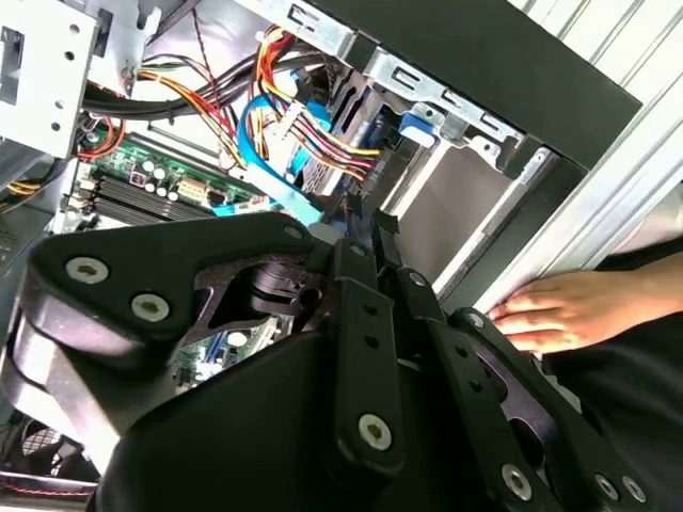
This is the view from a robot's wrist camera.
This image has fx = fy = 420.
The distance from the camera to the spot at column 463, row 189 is 28.6 centimeters.
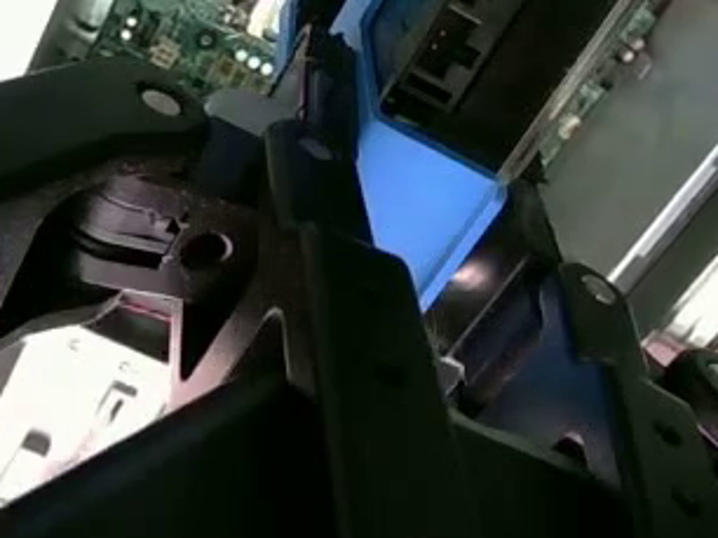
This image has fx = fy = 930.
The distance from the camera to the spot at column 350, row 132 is 12.6 centimeters.
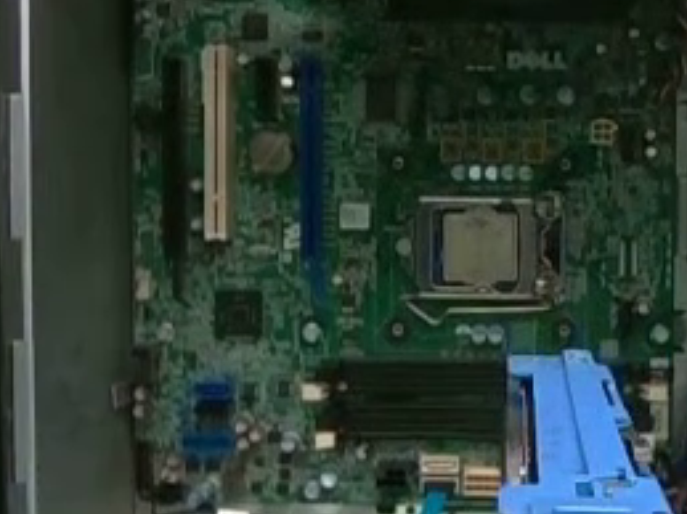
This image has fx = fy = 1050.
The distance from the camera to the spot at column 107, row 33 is 45.3 centimeters.
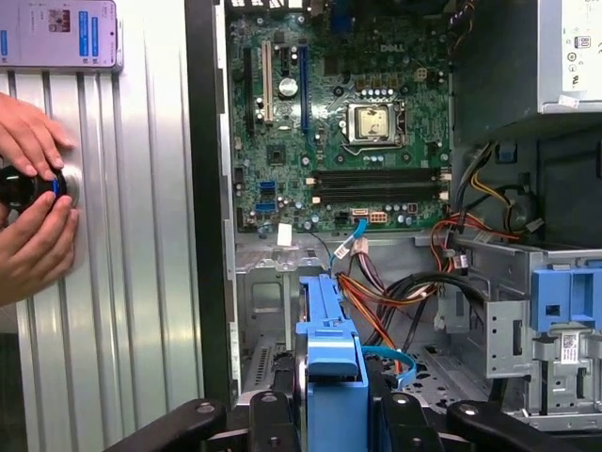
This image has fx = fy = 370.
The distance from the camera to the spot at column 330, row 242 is 43.2 centimeters.
